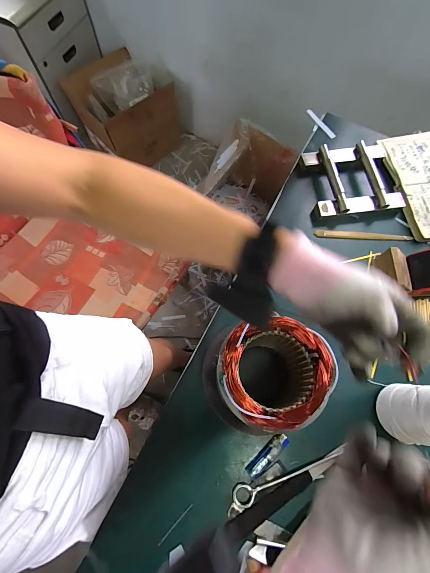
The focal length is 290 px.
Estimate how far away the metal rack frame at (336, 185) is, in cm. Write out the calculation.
Opposite edges: (316, 213), (405, 202)
Actual size ≈ 20.7 cm
Size in the image = √((405 - 316)² + (213 - 202)²) = 90 px
Depth = focal length · actual size / size in the image = 290 · 20.7 / 90 = 66.7 cm
